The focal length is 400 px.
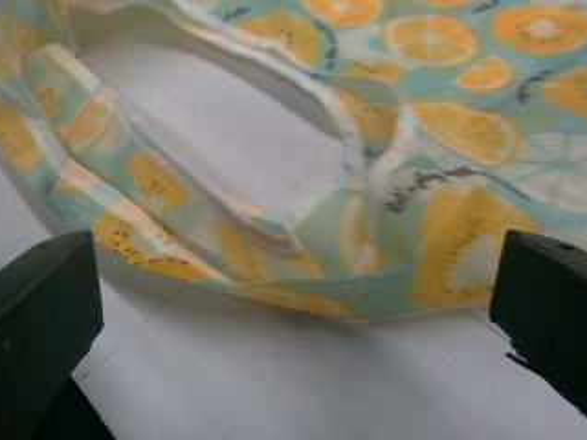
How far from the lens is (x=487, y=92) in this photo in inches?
7.70

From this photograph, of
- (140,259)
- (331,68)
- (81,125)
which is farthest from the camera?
(331,68)

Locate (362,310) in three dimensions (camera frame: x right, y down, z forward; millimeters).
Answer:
(20, 27, 121)

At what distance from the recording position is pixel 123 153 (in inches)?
5.68

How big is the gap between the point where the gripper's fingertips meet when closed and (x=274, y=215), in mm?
20

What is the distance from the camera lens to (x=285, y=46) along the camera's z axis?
206 millimetres

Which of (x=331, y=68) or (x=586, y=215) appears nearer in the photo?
(x=586, y=215)

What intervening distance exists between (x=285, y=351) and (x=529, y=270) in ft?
0.26

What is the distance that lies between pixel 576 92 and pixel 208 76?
0.17 metres

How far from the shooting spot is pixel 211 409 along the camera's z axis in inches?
4.90

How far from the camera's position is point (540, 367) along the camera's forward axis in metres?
0.08

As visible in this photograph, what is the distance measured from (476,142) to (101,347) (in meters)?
0.17

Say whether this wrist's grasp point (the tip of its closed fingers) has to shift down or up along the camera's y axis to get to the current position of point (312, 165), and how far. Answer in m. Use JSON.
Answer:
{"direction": "up", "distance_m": 0.030}

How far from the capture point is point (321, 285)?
11.1 cm

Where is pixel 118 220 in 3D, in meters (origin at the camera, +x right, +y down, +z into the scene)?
(-0.061, 0.000, 0.133)

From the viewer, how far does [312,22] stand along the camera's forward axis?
0.22 meters

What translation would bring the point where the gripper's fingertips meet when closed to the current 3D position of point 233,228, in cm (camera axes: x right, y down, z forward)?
(-1.8, -0.4, 1.4)

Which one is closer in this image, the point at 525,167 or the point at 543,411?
the point at 543,411

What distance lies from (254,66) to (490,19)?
0.449 ft

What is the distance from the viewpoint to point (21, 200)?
16.3 centimetres

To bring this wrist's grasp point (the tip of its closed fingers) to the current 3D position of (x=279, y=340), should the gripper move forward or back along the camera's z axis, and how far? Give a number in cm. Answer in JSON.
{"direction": "forward", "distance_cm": 2.3}

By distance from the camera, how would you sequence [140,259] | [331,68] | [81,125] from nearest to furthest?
1. [140,259]
2. [81,125]
3. [331,68]

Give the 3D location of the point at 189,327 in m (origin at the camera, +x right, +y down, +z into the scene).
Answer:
(-0.037, 0.038, 0.137)

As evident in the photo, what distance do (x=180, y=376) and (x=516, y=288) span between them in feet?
0.33

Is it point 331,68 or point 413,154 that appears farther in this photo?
point 331,68

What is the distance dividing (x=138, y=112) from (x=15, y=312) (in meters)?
0.15

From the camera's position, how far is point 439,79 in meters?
0.20
